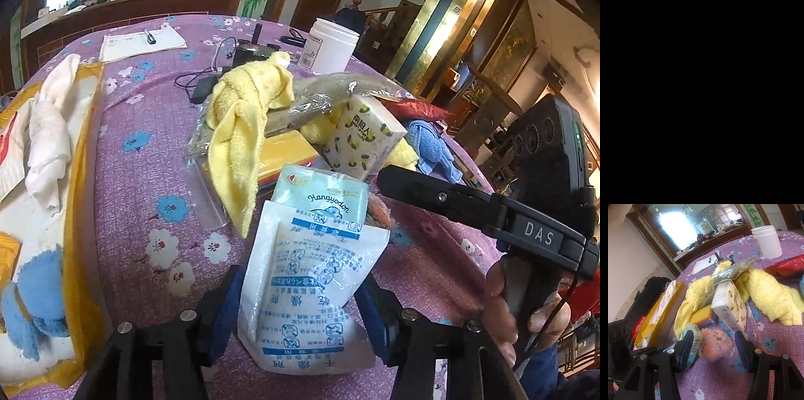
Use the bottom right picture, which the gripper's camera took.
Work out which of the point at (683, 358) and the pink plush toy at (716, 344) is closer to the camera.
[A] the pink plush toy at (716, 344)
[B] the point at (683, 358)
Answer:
B
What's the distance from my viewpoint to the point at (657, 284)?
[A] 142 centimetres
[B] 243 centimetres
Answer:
A
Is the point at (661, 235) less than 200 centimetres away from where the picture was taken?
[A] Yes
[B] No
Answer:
A
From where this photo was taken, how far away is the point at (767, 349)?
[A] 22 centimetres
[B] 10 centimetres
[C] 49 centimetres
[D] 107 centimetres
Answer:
B
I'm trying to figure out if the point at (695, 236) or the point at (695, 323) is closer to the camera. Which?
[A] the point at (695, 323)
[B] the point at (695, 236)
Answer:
A
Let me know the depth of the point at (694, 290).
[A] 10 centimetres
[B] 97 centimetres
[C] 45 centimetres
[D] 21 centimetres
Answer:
D
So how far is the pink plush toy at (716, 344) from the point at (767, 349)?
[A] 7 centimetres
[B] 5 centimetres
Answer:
A
